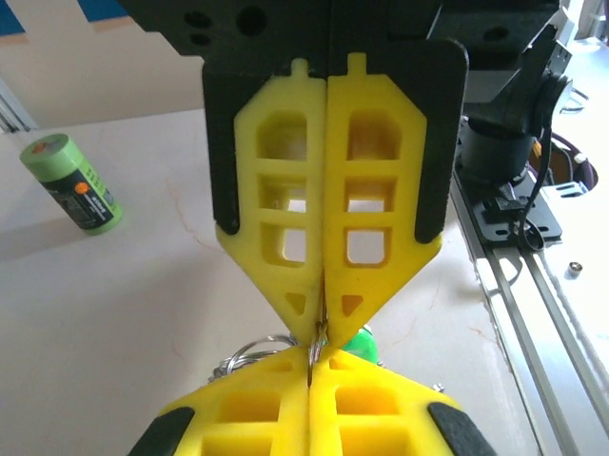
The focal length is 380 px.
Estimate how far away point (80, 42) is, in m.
0.616
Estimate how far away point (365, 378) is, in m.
0.073
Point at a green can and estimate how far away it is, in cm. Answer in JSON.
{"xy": [53, 159], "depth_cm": 35.9}
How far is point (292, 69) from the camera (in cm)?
7.4
